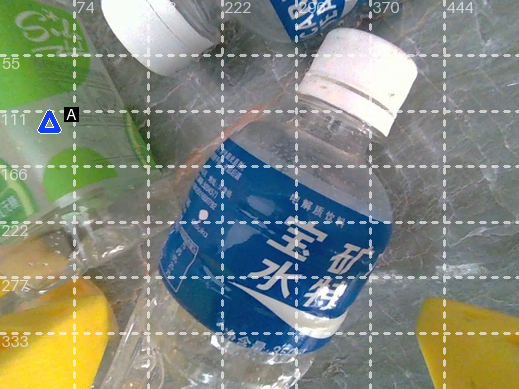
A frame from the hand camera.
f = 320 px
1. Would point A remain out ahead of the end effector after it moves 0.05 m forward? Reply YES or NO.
NO
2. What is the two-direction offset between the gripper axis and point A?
0.068 m left, 0.049 m up
